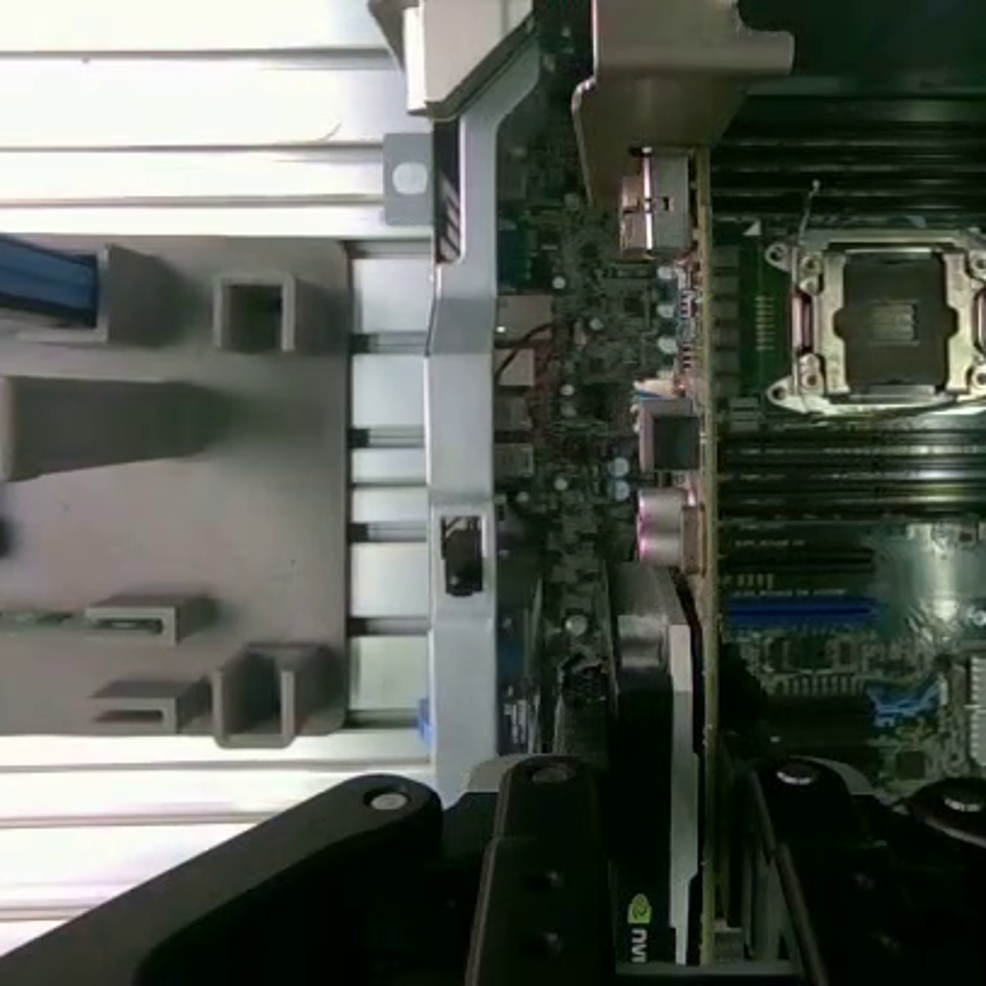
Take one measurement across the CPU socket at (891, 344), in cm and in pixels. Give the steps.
True size ≈ 7.4 cm
Edge pixels: (891, 231), (891, 413)
Apparent size = 413 - 231 = 182 px
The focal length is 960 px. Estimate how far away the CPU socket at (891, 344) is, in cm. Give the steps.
Distance = focal length · true size / apparent size = 960 · 7.4 / 182 = 39.0 cm
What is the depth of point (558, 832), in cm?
9.3
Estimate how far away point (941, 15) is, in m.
0.30
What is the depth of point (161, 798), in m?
0.40
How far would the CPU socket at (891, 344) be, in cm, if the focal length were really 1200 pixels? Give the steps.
Distance = focal length · true size / apparent size = 1200 · 7.4 / 182 = 48.8 cm
